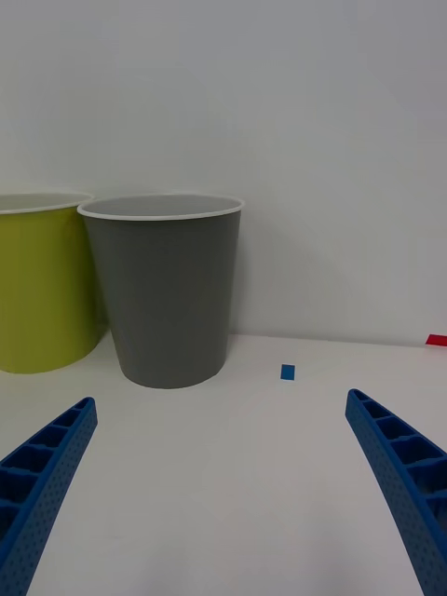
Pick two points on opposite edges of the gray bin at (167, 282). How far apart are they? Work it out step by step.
Actual span ≈ 28.4 cm
Opposite edges: (160, 196), (160, 387)
Span in the image = 387 - 196 = 191 px
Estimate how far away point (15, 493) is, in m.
0.102
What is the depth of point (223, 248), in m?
0.434
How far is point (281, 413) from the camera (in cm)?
43.9
